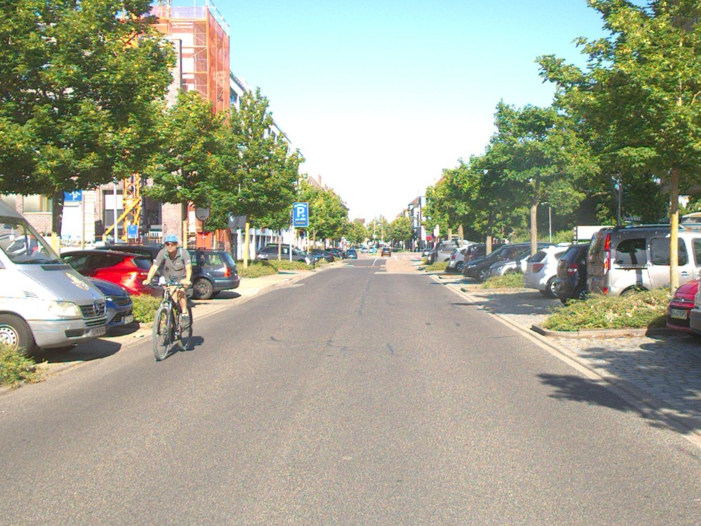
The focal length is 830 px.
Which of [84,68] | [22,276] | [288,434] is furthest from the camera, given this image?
[84,68]

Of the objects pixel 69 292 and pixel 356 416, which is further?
pixel 69 292

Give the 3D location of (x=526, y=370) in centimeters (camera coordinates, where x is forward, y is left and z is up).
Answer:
(1006, -215, -125)

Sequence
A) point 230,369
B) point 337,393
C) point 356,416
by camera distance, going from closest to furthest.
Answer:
point 356,416
point 337,393
point 230,369

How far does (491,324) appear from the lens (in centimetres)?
1620

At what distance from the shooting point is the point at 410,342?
1298 cm

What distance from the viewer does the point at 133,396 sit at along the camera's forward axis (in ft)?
29.3

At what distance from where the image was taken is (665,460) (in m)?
5.84

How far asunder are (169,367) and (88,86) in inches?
418

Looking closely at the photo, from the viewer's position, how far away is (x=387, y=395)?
27.6ft

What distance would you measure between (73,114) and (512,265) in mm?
17960

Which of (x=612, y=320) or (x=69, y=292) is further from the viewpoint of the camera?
(x=612, y=320)

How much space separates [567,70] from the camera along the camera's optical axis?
15319 mm

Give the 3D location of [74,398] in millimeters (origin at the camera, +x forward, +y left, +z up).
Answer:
(8922, 2886, -1353)

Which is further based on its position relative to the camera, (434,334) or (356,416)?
(434,334)

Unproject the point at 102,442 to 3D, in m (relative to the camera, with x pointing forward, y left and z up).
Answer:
(6.75, 1.96, -1.36)

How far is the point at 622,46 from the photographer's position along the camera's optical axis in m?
12.9

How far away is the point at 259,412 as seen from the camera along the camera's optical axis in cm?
771

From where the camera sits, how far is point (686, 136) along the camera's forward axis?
13666 mm

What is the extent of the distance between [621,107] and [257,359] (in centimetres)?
807

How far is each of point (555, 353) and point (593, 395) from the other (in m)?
3.35

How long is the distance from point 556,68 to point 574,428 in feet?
32.6

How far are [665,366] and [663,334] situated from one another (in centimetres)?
341
